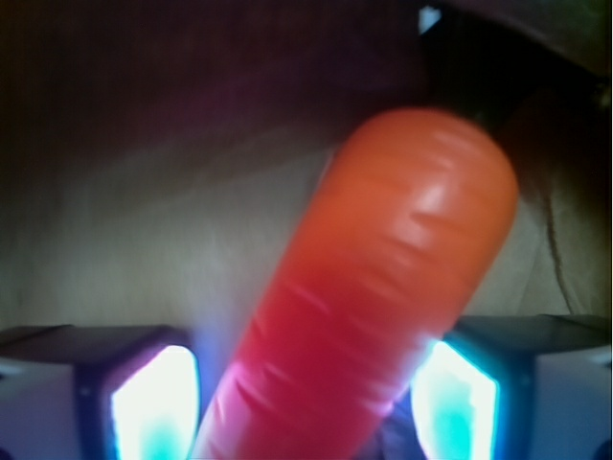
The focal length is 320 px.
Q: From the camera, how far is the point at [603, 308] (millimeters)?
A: 66 millimeters or so.
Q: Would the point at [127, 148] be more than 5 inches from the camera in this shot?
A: nope
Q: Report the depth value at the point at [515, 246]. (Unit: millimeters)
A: That's 69 millimeters.
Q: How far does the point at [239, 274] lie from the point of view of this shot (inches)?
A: 2.7 inches.
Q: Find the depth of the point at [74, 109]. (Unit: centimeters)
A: Close to 6.6 centimeters.
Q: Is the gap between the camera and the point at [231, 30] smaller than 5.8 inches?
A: yep
